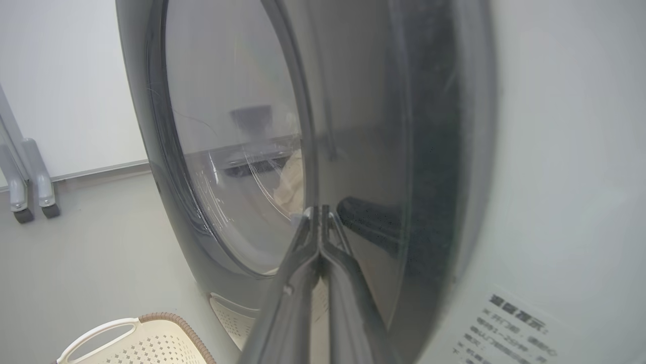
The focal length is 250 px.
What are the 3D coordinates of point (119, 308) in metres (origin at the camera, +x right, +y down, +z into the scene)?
(-0.458, 0.290, 0.551)

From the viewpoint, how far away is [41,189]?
80.7cm

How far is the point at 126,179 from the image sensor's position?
3.383 feet

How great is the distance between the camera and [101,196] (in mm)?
910

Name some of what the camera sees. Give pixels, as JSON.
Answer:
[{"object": "basket", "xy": [151, 344]}, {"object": "door", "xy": [428, 151]}]

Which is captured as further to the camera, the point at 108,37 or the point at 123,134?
the point at 123,134

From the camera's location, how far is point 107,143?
37.34 inches

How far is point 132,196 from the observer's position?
0.94m

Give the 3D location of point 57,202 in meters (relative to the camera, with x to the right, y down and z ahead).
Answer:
(-0.927, 0.075, 0.839)

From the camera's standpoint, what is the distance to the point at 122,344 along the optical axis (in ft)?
1.20

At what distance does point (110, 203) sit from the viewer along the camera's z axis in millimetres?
880

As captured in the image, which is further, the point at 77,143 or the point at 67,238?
the point at 77,143

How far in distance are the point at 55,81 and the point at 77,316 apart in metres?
0.75

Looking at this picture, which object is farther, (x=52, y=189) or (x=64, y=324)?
(x=52, y=189)

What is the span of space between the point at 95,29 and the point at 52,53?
14.8 centimetres

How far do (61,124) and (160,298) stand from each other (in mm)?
744

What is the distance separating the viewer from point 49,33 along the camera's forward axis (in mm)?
708

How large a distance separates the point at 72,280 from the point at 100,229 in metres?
0.21
